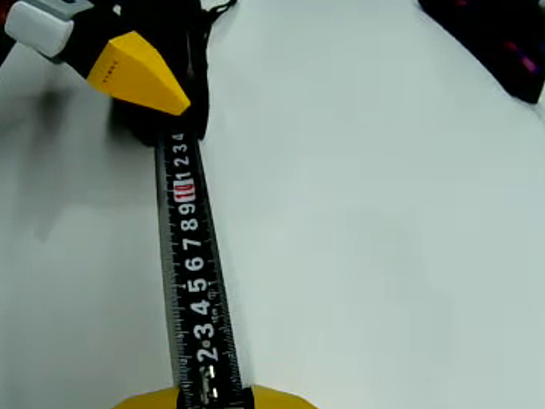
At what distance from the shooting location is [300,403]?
8.5 centimetres

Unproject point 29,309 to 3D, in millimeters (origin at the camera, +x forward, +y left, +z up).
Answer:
(122, 121, -52)

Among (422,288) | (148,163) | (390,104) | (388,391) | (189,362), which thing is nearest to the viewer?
(189,362)

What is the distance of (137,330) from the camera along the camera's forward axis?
127 millimetres

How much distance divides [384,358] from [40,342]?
16.5 centimetres

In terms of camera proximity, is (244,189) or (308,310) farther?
(244,189)

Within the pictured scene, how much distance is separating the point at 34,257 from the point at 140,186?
0.07 metres

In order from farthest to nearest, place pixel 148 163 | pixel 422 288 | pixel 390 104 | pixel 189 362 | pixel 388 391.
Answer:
1. pixel 390 104
2. pixel 148 163
3. pixel 422 288
4. pixel 388 391
5. pixel 189 362

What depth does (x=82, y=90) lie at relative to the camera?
0.700 feet

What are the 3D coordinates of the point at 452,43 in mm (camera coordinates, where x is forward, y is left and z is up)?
(318, -231, 198)

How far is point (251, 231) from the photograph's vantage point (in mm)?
158

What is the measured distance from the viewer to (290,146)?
0.19 meters

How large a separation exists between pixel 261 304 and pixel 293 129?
11.0 centimetres

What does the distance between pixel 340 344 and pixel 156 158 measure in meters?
0.13

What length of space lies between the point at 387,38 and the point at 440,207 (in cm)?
20.6

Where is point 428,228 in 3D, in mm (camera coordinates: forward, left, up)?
(170, -90, -12)

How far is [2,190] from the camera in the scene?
0.16 meters

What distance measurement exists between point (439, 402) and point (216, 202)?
156 mm

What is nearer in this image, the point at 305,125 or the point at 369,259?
the point at 369,259

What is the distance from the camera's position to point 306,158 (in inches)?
7.29

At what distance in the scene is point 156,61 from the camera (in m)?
0.14

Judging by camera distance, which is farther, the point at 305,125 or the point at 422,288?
the point at 305,125

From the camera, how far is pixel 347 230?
163 millimetres
